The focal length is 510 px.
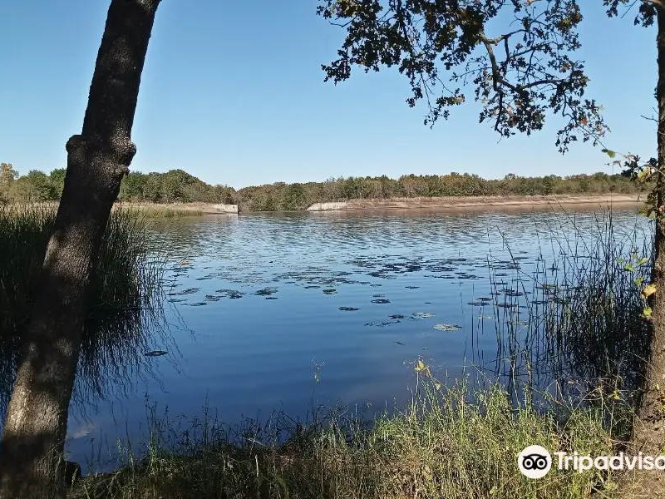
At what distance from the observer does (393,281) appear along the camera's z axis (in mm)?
11270

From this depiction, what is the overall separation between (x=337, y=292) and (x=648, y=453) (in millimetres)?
8166

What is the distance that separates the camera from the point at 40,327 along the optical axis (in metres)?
2.31

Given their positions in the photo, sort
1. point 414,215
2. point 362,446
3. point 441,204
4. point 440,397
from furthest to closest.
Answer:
point 441,204
point 414,215
point 440,397
point 362,446

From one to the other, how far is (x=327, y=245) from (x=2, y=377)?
48.2 feet

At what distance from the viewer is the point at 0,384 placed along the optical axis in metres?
5.23

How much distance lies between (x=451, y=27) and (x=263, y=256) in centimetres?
1323

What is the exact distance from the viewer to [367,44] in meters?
4.59

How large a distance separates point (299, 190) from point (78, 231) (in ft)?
208

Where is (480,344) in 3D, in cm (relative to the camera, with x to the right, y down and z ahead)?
(187, 120, 642)

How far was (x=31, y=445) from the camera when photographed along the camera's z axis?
2277mm

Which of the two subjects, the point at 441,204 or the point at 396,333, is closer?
the point at 396,333

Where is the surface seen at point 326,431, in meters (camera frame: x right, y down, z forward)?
(-0.05, 1.35, 3.79)

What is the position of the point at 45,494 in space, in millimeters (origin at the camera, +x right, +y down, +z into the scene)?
(-1313, 1119, 2318)

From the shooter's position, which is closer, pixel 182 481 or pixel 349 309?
pixel 182 481

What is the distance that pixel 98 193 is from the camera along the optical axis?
7.86ft

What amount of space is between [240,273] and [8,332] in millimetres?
6842

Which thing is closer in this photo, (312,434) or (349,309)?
(312,434)

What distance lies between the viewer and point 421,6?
169 inches

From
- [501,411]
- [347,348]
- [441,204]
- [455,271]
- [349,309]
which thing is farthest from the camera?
[441,204]

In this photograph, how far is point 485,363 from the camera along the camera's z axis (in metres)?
5.74

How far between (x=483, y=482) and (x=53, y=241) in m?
2.33

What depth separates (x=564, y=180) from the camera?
59497 millimetres
